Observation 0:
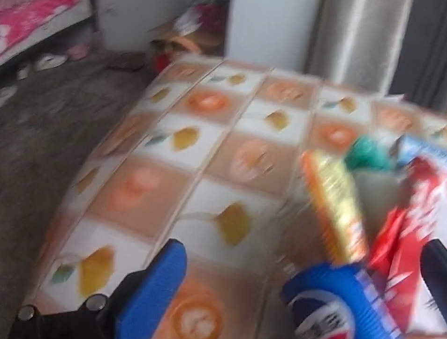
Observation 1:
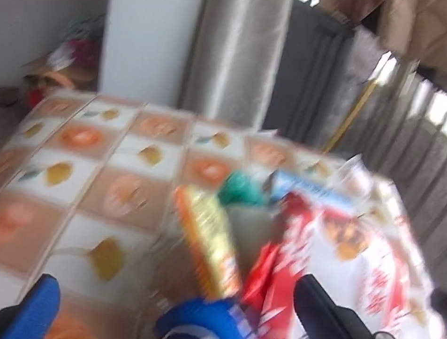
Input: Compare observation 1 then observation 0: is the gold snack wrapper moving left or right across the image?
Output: right
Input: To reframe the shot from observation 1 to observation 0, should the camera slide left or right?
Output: left
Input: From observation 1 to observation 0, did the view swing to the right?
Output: no
